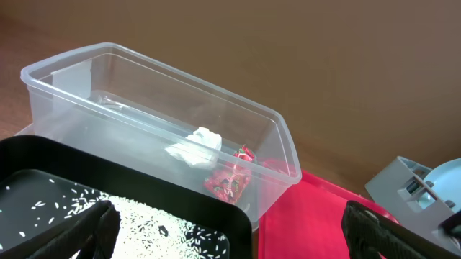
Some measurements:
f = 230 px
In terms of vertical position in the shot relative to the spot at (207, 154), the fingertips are further down.
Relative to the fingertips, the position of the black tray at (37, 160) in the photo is higher.
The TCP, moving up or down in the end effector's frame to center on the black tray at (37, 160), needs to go 70mm down.
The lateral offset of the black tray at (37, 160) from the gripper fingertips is 212mm to the left.
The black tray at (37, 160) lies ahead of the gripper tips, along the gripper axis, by 142mm.
